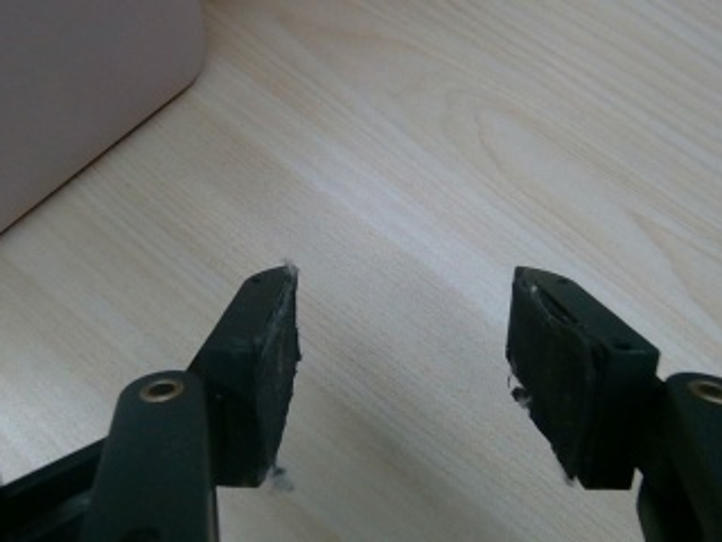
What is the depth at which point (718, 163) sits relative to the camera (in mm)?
197

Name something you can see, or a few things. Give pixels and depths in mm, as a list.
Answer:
- pink box [19,111]: 126 mm

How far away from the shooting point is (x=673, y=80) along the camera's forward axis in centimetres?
21.2

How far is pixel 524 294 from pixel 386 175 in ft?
0.307

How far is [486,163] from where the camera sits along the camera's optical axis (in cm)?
18.3

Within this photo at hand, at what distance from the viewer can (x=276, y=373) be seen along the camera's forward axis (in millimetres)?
84

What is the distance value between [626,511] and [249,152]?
0.164m

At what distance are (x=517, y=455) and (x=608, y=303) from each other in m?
0.062

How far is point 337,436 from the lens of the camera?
141 mm

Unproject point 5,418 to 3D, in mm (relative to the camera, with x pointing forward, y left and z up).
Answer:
(132, 96, -40)

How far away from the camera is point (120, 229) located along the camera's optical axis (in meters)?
0.156

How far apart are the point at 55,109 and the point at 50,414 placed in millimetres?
84

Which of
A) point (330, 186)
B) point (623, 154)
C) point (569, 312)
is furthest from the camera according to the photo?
point (623, 154)

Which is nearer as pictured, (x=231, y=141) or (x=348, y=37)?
(x=231, y=141)

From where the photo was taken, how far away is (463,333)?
0.516 feet

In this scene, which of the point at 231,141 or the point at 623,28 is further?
the point at 623,28

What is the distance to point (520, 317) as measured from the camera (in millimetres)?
95

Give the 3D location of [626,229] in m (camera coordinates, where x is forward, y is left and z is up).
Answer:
(0.180, -0.098, 0.015)
